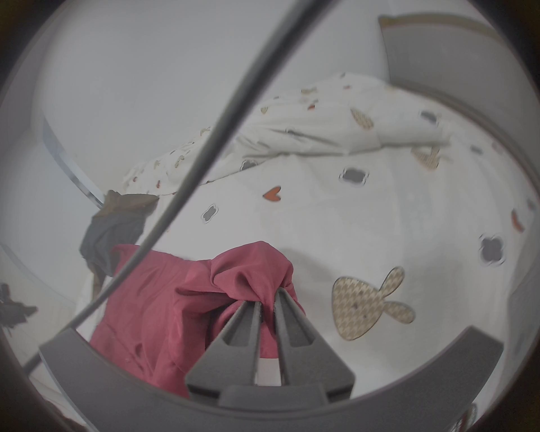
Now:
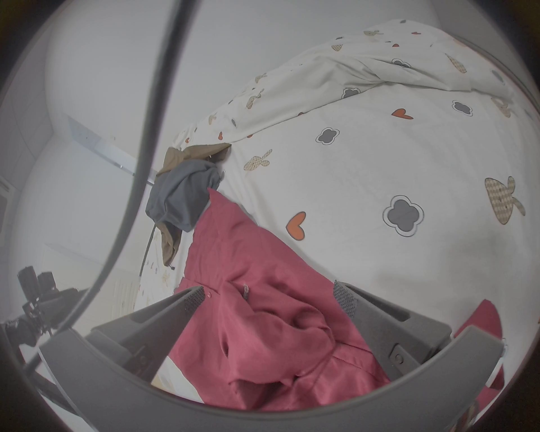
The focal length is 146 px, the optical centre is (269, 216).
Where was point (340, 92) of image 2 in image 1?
[239, 164]
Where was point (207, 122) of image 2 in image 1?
[153, 166]
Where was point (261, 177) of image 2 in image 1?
[160, 243]
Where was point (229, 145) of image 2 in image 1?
[158, 198]
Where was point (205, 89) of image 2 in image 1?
[159, 132]
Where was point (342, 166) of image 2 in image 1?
[203, 249]
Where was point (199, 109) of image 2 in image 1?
[152, 149]
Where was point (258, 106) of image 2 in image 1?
[181, 168]
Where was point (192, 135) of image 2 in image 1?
[139, 175]
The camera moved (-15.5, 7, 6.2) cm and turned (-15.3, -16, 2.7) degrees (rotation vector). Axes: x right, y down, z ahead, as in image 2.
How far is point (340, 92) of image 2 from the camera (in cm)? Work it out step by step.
Match in image 1: (239, 164)
Lens distortion: too large to triangulate
Estimated depth ≈ 25.6 cm
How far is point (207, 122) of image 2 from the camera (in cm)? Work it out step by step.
Match in image 1: (153, 166)
Lens distortion: too large to triangulate
Estimated depth ≈ 72.5 cm
